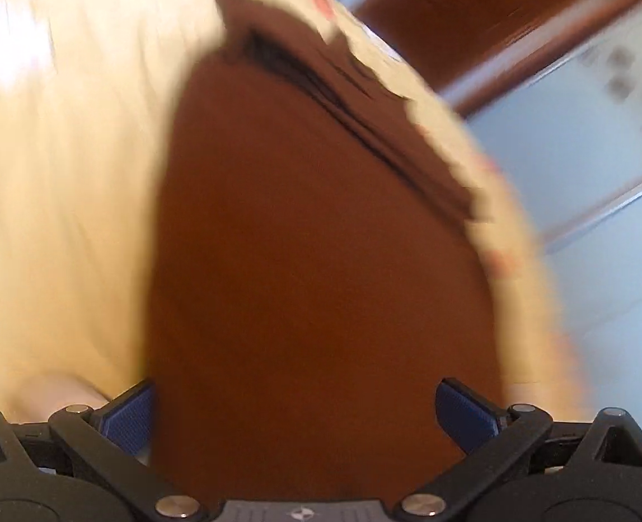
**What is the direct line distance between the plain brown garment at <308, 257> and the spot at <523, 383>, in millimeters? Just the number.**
336

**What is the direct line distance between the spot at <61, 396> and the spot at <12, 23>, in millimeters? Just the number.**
178

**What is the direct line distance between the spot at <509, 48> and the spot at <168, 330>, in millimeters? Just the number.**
3048

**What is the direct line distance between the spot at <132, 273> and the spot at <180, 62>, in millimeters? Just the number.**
156

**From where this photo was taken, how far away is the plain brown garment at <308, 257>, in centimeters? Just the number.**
23.6

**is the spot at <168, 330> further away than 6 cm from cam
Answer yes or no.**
Yes

